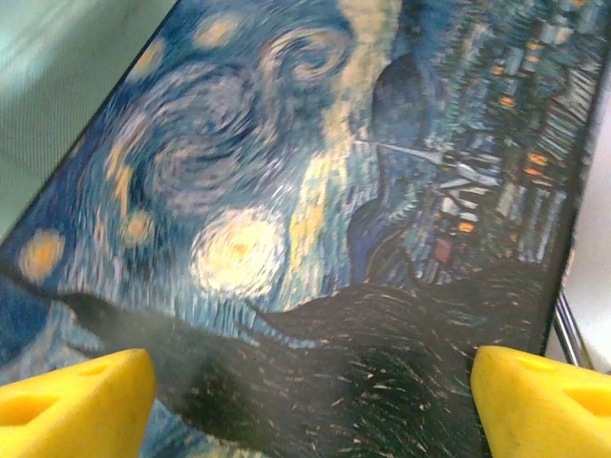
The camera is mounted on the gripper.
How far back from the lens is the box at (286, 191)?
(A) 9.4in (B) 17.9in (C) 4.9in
C
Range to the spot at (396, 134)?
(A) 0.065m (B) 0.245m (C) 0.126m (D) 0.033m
C
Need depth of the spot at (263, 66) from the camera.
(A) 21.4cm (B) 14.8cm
B
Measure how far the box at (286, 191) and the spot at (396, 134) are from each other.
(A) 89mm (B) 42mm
B
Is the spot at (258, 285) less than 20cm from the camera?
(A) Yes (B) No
A
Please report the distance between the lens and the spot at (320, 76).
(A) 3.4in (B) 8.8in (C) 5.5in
C
